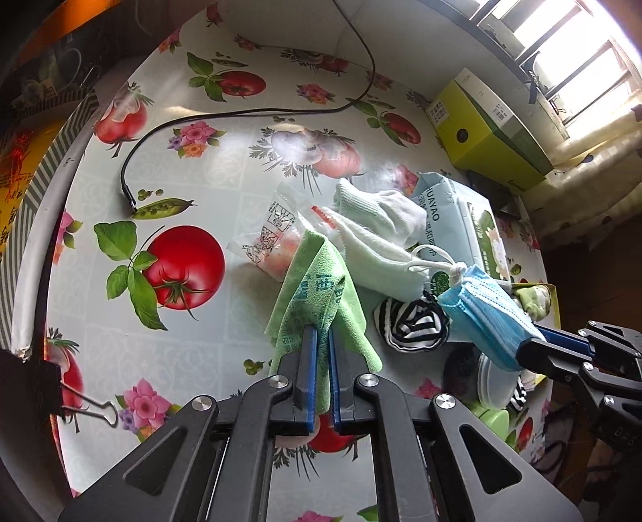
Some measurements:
Give the range difference of the spot at x=107, y=243 relative to the spot at x=389, y=411. [inches]
=> 3.4 in
Is the spot at x=402, y=402 nearer the camera than the spot at x=348, y=352, or is it the reverse?
=> the spot at x=402, y=402
So how far away from us is the spot at x=408, y=207 in this picture, in inches?
=> 7.5 in
The spot at x=300, y=225 — depth, in inches?
=> 6.1 in
What's the range from the camera to the spot at x=381, y=277, in inches?
=> 7.4 in
